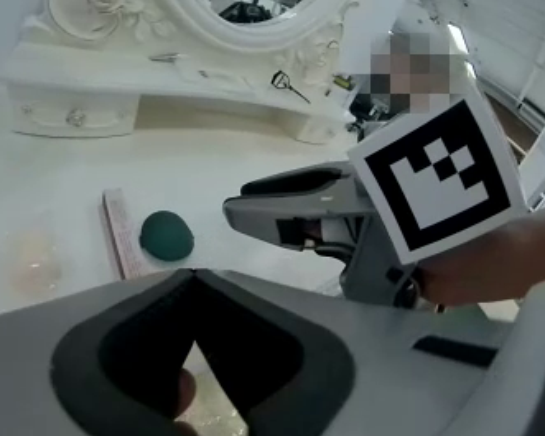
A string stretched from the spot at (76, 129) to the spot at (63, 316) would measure 290 mm.
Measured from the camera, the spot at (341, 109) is 658 mm away.
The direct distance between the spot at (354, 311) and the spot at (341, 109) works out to 675 mm.
